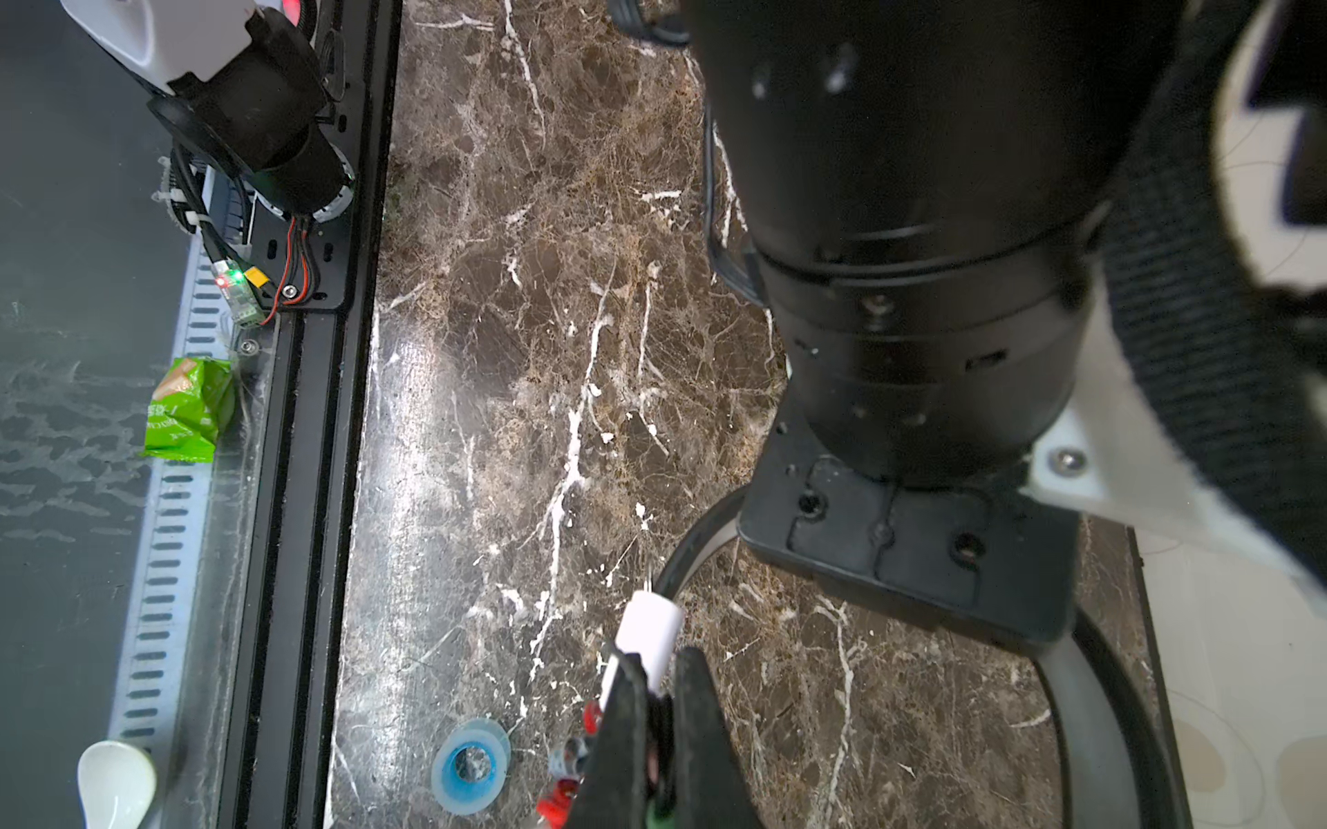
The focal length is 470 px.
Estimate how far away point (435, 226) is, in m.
0.40
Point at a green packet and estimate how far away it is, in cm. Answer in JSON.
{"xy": [191, 410], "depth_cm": 31.2}
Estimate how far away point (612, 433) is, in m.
0.39
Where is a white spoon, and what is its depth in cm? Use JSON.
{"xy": [115, 783], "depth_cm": 27.9}
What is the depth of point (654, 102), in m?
0.46
